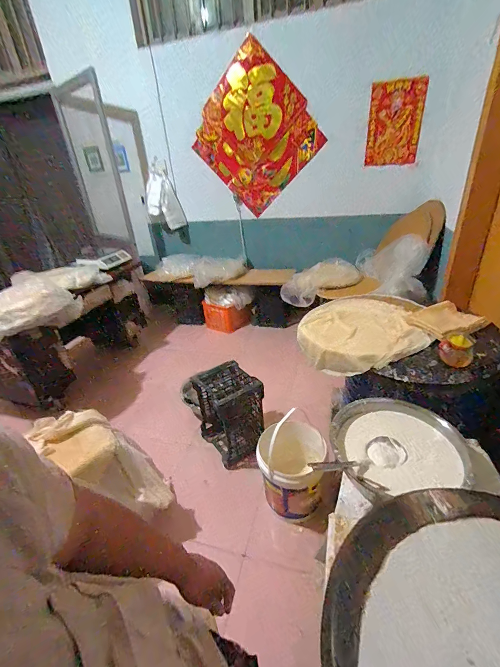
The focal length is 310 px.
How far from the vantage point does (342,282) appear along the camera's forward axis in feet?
8.798

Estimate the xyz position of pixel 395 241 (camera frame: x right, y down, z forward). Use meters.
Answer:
(1.152, -0.731, 2.459)

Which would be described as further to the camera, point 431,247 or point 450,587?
point 431,247

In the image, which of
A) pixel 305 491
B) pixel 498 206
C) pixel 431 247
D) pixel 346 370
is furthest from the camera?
pixel 431 247

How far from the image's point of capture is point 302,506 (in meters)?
1.369

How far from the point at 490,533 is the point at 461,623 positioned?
0.163 metres

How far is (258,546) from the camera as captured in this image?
1.393 meters

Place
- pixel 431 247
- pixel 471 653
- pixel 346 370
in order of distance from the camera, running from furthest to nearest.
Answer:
pixel 431 247 → pixel 346 370 → pixel 471 653

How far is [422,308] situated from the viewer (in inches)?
53.81

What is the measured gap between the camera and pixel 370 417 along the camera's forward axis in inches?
41.69

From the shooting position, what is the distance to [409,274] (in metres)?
2.380

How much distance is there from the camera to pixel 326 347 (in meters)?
1.266

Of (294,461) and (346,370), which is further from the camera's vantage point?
(294,461)

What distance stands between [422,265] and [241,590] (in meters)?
2.272

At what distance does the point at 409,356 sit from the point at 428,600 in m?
0.792

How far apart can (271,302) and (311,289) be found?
1.420 feet

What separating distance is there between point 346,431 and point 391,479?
0.184m

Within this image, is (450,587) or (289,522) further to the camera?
(289,522)

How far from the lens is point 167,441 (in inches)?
76.43

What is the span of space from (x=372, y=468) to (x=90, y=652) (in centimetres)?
90.0

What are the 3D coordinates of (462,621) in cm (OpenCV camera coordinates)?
(30.1, 40.7, 43.9)

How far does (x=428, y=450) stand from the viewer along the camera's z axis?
92.6cm

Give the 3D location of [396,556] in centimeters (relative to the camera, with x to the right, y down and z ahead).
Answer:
(24.6, 37.5, 52.1)
